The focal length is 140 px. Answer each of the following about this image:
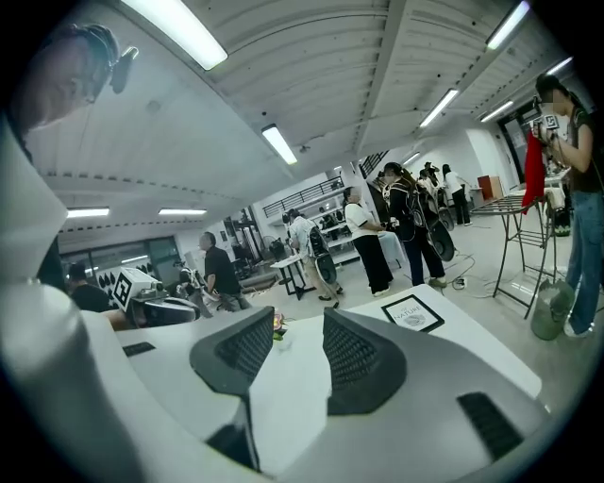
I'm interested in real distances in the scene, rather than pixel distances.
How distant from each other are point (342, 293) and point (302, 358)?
2.098 metres

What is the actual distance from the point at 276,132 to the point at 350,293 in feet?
8.844

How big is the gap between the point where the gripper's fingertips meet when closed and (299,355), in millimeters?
491

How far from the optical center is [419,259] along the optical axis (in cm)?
137.9

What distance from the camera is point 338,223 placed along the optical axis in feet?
12.024

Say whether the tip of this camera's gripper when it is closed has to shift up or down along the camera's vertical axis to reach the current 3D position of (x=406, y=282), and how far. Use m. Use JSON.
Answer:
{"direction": "down", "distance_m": 0.582}

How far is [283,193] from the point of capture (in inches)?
187.31

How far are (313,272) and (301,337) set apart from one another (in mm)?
1766

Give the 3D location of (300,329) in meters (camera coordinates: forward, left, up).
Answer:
(0.585, 0.007, -0.410)

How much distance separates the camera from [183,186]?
7.855 feet

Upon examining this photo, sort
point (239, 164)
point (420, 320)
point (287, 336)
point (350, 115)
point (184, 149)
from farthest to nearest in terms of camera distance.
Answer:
point (239, 164)
point (350, 115)
point (184, 149)
point (287, 336)
point (420, 320)

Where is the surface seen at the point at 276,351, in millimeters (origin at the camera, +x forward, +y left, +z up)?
(481, 105, -449)

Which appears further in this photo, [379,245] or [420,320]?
[379,245]

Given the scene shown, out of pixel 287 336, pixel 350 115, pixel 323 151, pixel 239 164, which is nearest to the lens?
pixel 287 336

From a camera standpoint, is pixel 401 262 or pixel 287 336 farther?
pixel 401 262

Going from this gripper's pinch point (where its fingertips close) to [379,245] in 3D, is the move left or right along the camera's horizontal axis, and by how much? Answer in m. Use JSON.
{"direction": "right", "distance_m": 1.078}

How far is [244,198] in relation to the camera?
434.8cm

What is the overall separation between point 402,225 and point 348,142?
10.023 feet

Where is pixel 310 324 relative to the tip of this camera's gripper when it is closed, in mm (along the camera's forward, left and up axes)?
(489, -47, -338)

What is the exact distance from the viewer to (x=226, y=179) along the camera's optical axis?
9.759 ft

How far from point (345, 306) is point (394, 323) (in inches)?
66.65

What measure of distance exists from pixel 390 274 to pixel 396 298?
165.9 centimetres

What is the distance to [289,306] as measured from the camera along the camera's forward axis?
2565 mm

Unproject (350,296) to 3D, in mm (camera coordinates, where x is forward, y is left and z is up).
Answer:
(2138, -781, -915)

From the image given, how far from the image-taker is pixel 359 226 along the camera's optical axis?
1.749 metres

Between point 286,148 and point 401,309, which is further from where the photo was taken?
point 286,148

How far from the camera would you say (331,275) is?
214.0 cm
